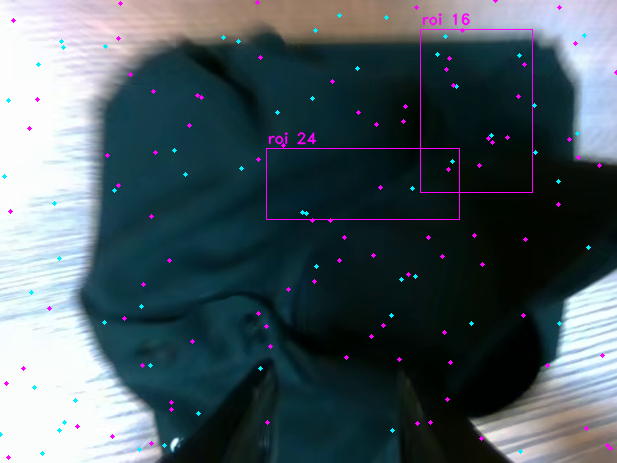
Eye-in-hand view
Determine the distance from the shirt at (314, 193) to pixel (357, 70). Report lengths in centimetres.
roughly 6.2 centimetres
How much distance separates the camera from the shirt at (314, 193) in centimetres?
roughly 20.9 centimetres
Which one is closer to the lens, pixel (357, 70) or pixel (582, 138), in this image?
pixel (357, 70)
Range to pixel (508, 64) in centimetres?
roughly 20.8 centimetres
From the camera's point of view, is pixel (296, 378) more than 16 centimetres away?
yes
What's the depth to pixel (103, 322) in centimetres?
roughly 20.4 centimetres
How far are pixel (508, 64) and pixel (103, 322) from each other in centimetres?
roughly 23.8 centimetres
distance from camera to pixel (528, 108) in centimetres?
roughly 21.5 centimetres
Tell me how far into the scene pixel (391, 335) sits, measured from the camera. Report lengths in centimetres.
roughly 22.0 centimetres
